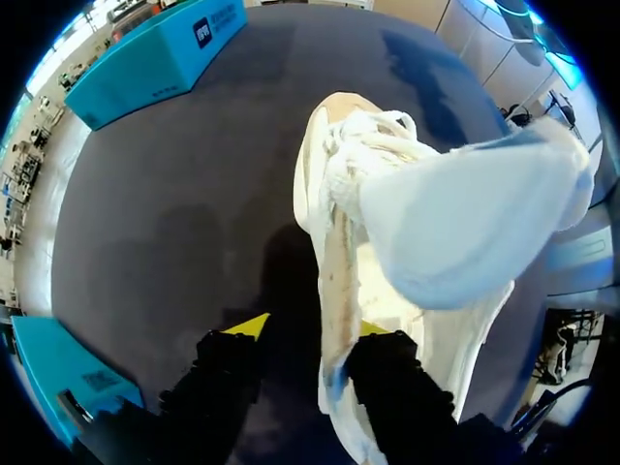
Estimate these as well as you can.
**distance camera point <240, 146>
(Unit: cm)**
Looks like 19.1 centimetres.

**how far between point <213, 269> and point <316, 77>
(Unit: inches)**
They're about 10.9 inches apart.

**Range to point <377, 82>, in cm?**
Estimated at 22.6 centimetres.

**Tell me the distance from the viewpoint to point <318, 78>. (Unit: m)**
Somewhere near 0.221 metres.

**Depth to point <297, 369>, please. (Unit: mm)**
I'd estimate 148 millimetres.

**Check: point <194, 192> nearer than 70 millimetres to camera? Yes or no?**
no

